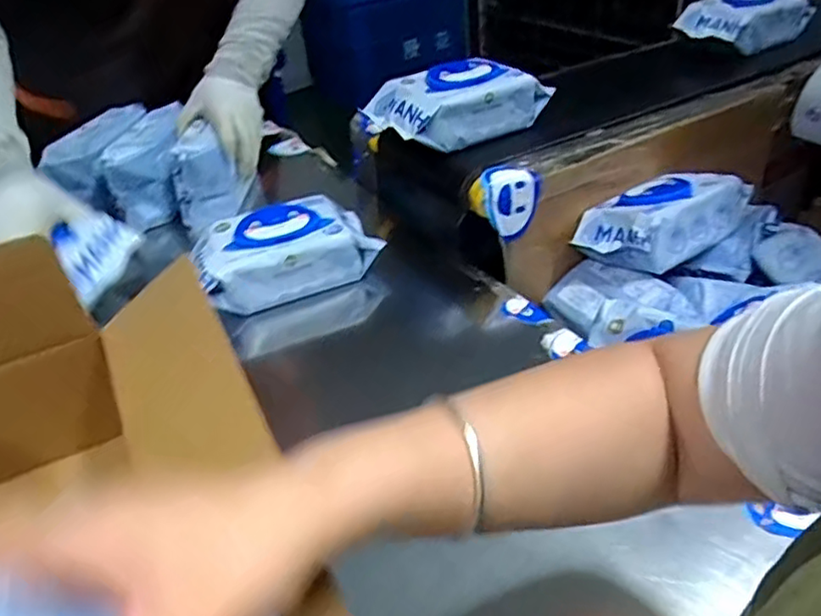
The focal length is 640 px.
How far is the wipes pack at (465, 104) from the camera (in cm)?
81.8
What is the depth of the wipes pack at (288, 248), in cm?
76.0
